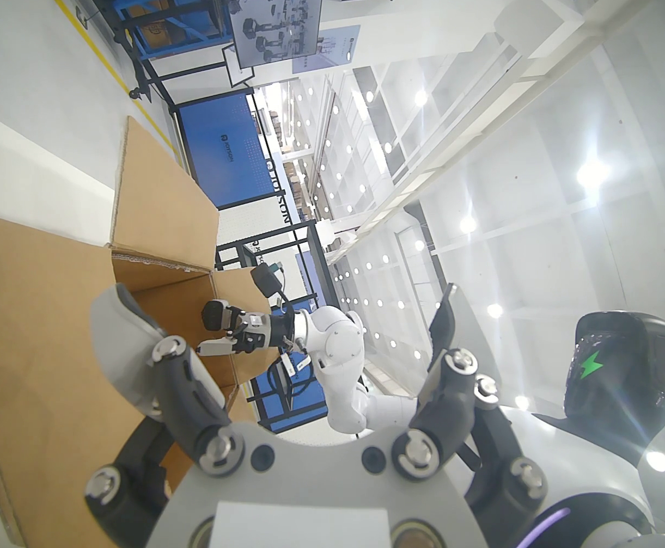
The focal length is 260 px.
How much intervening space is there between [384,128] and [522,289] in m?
3.967

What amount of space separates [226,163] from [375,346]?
5.736 meters

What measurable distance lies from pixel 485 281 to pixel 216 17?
521.7cm

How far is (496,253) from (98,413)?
5409 mm

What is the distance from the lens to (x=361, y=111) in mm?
5145

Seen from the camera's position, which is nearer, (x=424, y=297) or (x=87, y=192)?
(x=87, y=192)

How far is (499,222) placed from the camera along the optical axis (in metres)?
4.521

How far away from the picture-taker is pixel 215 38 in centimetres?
242.9

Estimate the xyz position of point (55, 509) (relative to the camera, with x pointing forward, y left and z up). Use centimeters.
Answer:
(9.4, 12.5, -10.7)

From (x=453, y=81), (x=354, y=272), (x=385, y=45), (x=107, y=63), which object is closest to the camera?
(x=107, y=63)

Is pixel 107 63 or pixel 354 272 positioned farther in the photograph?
pixel 354 272

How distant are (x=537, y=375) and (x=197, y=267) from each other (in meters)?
5.525

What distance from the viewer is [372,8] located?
260.0 cm

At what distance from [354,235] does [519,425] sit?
6342mm

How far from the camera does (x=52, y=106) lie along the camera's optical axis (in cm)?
113.8

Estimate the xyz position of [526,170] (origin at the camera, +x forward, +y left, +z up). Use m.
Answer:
(4.149, -3.096, 1.655)

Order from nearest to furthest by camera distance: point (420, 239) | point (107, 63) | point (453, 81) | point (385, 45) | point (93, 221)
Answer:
point (93, 221) → point (107, 63) → point (385, 45) → point (453, 81) → point (420, 239)

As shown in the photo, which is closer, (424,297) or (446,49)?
(446,49)

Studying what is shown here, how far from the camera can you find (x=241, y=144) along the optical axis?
333.2cm

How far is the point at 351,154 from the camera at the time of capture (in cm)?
582.6

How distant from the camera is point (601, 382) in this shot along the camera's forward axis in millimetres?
435

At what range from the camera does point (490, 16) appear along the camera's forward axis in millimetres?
2982

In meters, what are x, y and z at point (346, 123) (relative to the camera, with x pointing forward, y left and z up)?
(5.612, -0.298, 3.269)
